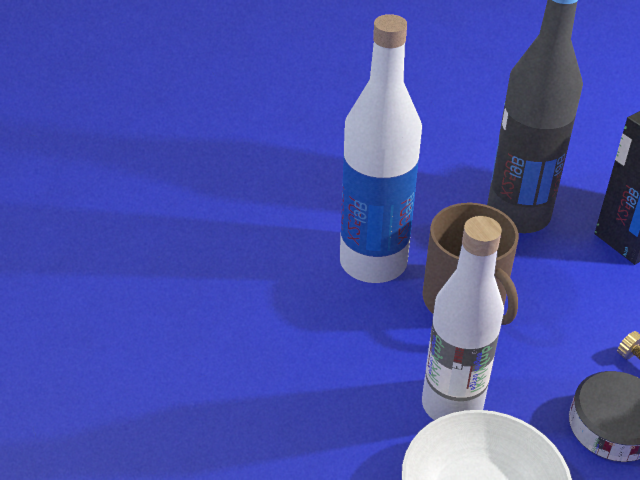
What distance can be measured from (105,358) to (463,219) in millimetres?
396

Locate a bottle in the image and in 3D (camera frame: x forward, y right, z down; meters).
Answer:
(380, 164), at (0.963, 0.059, -0.073)

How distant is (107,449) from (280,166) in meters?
0.439

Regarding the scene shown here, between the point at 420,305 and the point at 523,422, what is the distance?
7.65 inches

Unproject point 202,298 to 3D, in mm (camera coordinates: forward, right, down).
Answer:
(1058, -126, 63)

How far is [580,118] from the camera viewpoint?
129.8cm

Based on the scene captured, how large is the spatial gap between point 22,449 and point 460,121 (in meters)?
0.686

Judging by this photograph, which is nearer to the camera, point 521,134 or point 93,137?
point 521,134

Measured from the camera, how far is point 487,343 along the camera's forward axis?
865 millimetres

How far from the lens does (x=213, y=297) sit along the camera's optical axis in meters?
1.060

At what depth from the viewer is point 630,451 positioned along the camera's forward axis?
90.1 cm

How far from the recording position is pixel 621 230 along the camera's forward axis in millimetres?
1098

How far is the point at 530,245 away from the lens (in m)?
1.124

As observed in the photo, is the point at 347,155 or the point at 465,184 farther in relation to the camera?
the point at 465,184

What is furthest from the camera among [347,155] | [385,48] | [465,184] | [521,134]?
[465,184]

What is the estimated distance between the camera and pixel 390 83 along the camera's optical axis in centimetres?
92.4

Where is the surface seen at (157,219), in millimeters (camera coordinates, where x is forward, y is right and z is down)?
(1147, -188, -24)

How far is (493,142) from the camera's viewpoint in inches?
49.57
